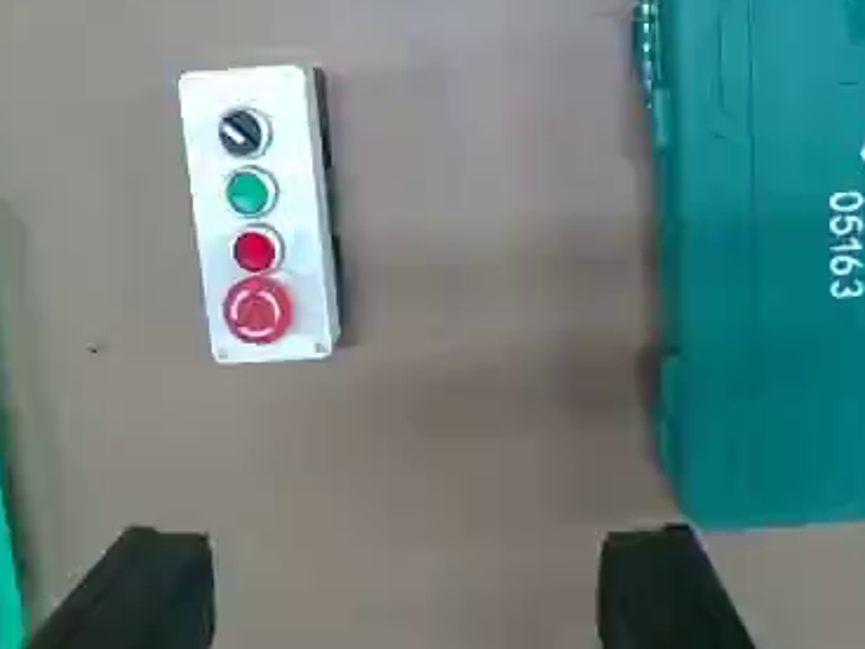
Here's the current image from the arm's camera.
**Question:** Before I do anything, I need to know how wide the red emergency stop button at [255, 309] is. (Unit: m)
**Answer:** 0.038 meters

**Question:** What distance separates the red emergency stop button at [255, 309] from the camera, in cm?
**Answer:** 50.9 centimeters

